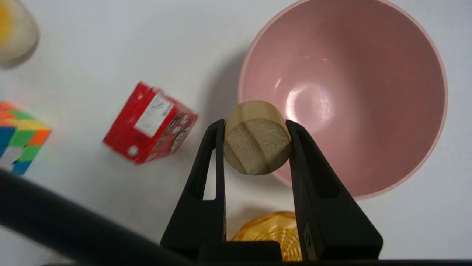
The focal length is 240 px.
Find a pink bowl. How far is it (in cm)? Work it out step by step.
Location: (424, 154)
Opposite edges: (274, 17), (432, 149)
Span in the image = sqrt((432 - 274)^2 + (149 - 17)^2) = 206 px
True span: about 14.7 cm
Depth = focal length * true span / span in the image = 240 * 14.7 / 206 = 17.1 cm
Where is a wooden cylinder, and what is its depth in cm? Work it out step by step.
Location: (256, 142)
Opposite edges: (257, 100), (257, 175)
Span in the image = 175 - 100 = 75 px
True span: about 3.7 cm
Depth = focal length * true span / span in the image = 240 * 3.7 / 75 = 11.8 cm
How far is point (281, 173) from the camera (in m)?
0.19
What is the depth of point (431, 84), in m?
0.17
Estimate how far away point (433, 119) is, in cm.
17.2
